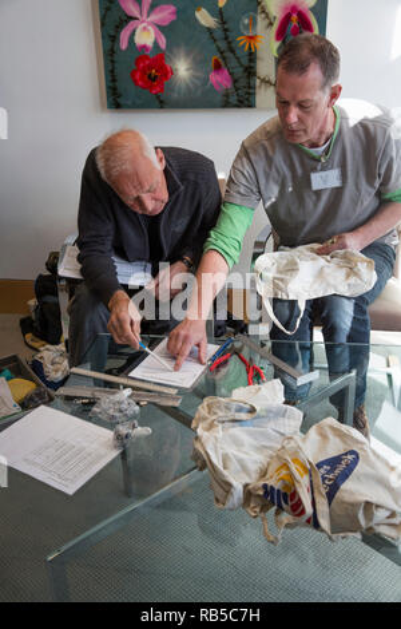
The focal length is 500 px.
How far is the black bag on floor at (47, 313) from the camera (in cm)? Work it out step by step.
Opposite edges: (43, 273), (49, 343)
Actual size across the view ≈ 36.1 cm
Size in the image = √((49 - 43)² + (343 - 273)²) = 70 px
Distance from the camera = focal length · actual size / size in the image = 500 · 36.1 / 70 = 257.9 cm
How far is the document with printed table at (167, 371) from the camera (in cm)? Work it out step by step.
Opposite edges: (128, 375), (218, 345)
Actual size across the view ≈ 26.6 cm
Size in the image = √((218 - 128)² + (375 - 345)²) = 95 px
Distance from the camera = focal length · actual size / size in the image = 500 · 26.6 / 95 = 140.0 cm
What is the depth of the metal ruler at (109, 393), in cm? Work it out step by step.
Opposite edges: (57, 391), (181, 400)
Actual size across the view ≈ 33.2 cm
Size in the image = √((181 - 57)² + (400 - 391)²) = 124 px
Distance from the camera = focal length · actual size / size in the image = 500 · 33.2 / 124 = 133.9 cm
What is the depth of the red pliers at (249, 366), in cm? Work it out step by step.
Opposite edges: (213, 361), (265, 379)
Actual size across the view ≈ 15.8 cm
Size in the image = √((265 - 213)² + (379 - 361)²) = 55 px
Distance from the camera = focal length · actual size / size in the image = 500 · 15.8 / 55 = 143.6 cm
